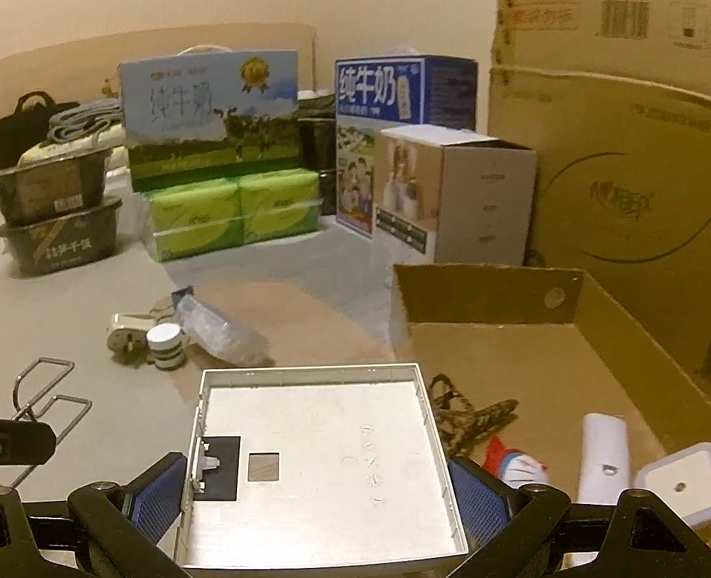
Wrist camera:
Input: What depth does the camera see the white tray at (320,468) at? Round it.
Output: Looks like 0.13 meters.
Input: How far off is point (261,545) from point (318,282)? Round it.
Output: Around 0.46 meters.
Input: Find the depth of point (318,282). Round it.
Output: Around 0.57 meters.
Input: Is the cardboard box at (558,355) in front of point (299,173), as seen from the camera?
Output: yes
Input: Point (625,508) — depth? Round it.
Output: Roughly 0.07 meters from the viewpoint.
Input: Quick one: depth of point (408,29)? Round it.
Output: Its depth is about 1.42 meters.
